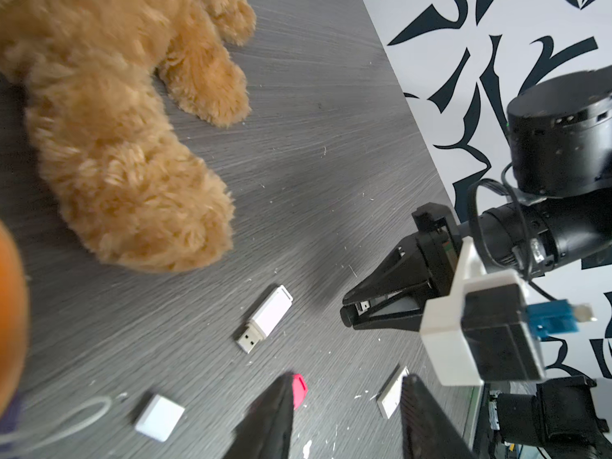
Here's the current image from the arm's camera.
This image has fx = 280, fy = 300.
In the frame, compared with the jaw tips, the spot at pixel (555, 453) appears lower.
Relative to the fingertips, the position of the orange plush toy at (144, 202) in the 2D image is higher.
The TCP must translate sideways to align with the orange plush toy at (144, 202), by 84 millimetres to the left.
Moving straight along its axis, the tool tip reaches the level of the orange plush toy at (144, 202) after 48 millimetres.
